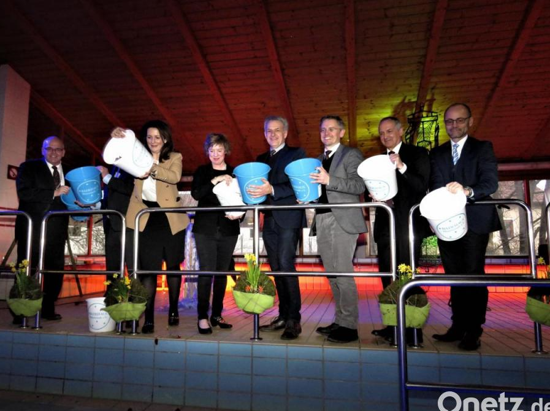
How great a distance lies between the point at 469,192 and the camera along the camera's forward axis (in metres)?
2.61

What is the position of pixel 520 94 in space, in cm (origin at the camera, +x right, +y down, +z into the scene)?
(443, -201, 713)

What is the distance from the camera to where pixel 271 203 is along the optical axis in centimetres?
317

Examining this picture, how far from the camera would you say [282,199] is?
123 inches

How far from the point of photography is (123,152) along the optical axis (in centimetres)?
260

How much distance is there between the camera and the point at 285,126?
3238 mm

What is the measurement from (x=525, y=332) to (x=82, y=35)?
7.19 meters

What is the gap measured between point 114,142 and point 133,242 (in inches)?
38.1

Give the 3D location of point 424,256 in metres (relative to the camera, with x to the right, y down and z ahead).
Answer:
(2.83, 0.96, 7.46)

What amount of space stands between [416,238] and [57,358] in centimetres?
284

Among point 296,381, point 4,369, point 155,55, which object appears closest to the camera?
point 296,381

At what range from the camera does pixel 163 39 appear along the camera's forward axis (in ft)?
21.2

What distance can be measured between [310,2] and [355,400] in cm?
541

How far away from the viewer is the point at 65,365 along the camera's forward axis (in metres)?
2.85

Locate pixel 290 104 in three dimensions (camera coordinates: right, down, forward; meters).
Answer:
(0.31, -1.98, 7.68)

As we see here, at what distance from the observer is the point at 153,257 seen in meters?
3.16

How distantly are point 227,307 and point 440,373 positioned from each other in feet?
10.6

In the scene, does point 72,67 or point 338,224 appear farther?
point 72,67

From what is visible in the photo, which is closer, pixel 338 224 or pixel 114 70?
pixel 338 224

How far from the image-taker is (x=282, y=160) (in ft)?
10.3

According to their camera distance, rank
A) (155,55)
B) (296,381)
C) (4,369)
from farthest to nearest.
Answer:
(155,55)
(4,369)
(296,381)

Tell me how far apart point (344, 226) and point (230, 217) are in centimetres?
89

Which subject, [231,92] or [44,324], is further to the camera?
[231,92]
